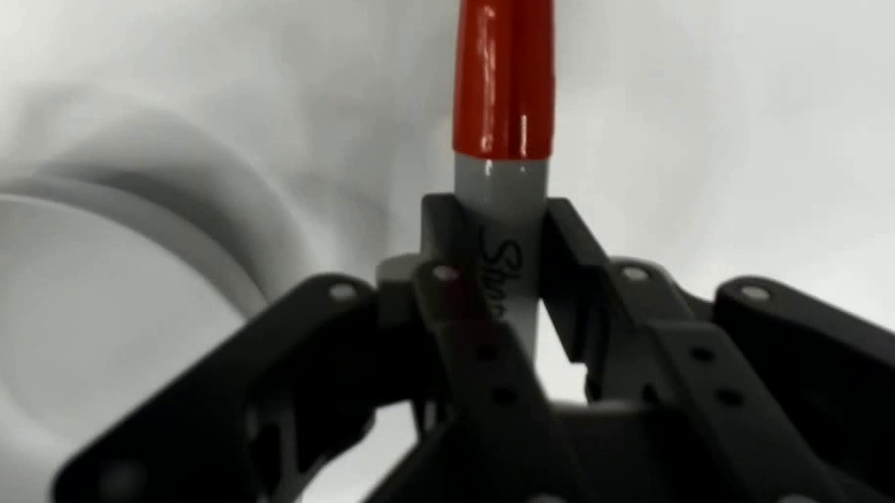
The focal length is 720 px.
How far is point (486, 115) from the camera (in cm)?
15.0
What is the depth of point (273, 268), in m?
0.275
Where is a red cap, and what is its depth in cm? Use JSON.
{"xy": [504, 48], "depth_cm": 14.8}
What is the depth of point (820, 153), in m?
0.250
